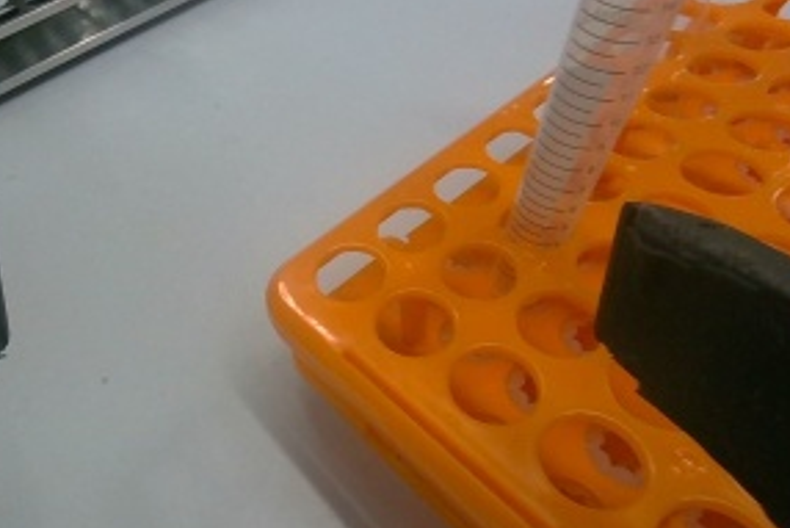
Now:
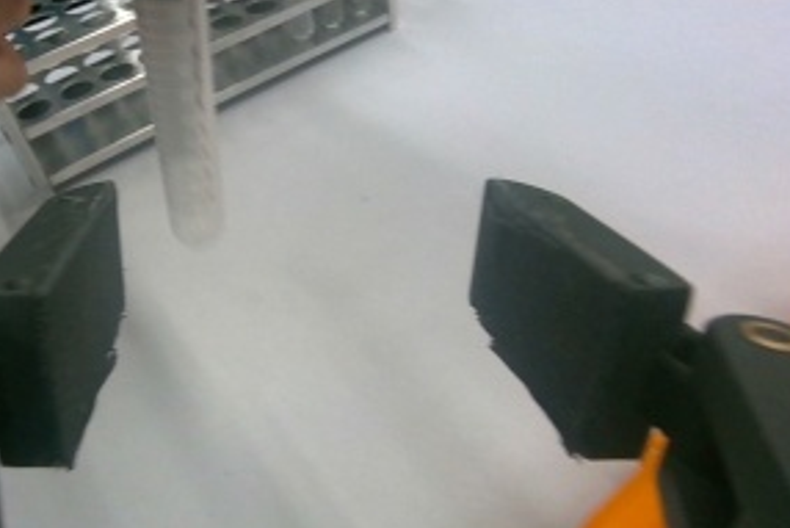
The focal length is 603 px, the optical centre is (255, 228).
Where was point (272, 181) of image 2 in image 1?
[145, 99]
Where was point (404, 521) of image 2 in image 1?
[211, 326]
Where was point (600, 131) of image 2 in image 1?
[421, 39]
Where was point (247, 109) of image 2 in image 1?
[134, 45]
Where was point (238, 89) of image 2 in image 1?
[125, 27]
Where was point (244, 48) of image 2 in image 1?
out of view
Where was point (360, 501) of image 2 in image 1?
[179, 317]
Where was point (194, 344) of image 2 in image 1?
[64, 225]
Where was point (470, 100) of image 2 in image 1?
[322, 24]
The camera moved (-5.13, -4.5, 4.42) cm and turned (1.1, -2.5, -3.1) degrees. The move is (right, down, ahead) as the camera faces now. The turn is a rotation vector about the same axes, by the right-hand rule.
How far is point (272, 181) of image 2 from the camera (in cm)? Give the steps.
Same point in image 1: (145, 99)
Lens distortion: small
Corrected for the turn = (145, 99) rotated by (-1.1, 2.5, 3.1) degrees = (179, 107)
Shift in x = 179 − 272 = -93 px
Pixels from centre = 179 − 255 = -76 px
Depth = (focal length × move right − pixels from centre × move ahead) / shift = (603 × (-5.13) − (-76) × 4.42) / (-93) = (-3093.39 − (-335.92)) / (-93) = -2757.47 / (-93) = 29.7 cm
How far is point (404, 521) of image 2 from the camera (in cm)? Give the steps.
Same point in image 1: (211, 326)
Lens distortion: small
Corrected for the turn = (211, 326) rotated by (-1.1, 2.5, 3.1) degrees = (232, 336)
Shift in y = 336 − 521 = -185 px
Pixels from centre = 336 − 228 = 108 px
Depth = (focal length × move down − pixels from centre × move ahead) / shift = (603 × (-4.5) − 108 × 4.42) / (-185) = (-2713.5 − 477.36) / (-185) = -3190.86 / (-185) = 17.2 cm
